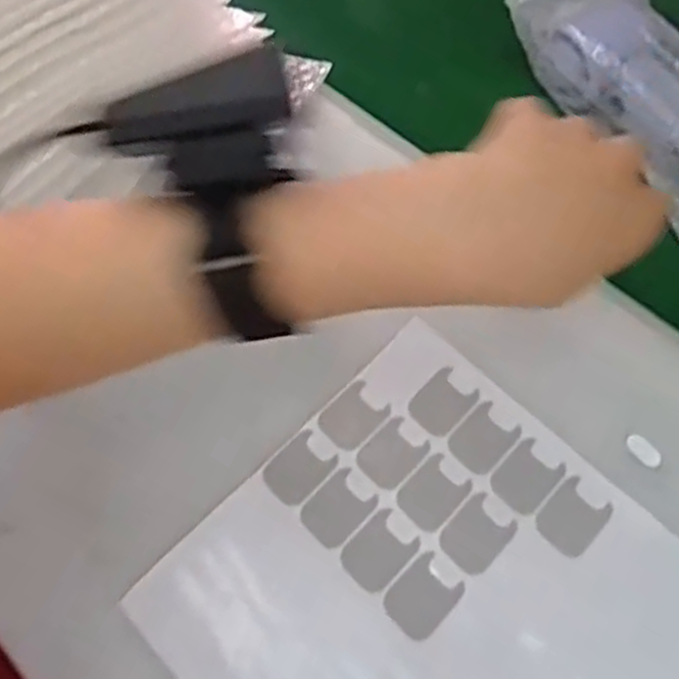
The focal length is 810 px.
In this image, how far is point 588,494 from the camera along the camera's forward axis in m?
0.400

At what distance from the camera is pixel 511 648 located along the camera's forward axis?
372mm

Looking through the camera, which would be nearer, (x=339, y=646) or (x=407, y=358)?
(x=339, y=646)

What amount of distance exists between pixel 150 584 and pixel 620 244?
0.249 m

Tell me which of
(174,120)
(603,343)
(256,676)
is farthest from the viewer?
(603,343)

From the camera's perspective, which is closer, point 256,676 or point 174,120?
point 174,120

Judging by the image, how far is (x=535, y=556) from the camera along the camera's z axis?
0.388 m

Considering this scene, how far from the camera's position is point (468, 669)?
0.369 meters

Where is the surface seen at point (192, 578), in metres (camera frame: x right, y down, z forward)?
(-0.065, 0.103, 0.384)

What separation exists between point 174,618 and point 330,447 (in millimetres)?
100

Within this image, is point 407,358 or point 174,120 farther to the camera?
point 407,358

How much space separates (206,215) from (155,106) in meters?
0.039

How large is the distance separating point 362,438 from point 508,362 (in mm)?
108

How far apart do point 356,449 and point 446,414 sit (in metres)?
0.049

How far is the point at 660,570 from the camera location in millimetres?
380

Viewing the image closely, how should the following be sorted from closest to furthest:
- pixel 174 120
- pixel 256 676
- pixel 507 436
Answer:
pixel 174 120
pixel 256 676
pixel 507 436

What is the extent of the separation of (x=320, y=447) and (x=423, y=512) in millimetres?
57

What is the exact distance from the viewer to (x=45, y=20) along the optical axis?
40.5 cm

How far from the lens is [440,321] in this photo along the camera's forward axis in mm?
475

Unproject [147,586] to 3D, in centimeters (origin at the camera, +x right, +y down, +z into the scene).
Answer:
(-8.5, 10.6, 38.2)

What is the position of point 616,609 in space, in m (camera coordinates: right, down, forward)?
(0.120, 0.114, 0.376)

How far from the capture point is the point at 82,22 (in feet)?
1.349

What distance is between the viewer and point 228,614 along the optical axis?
379 mm
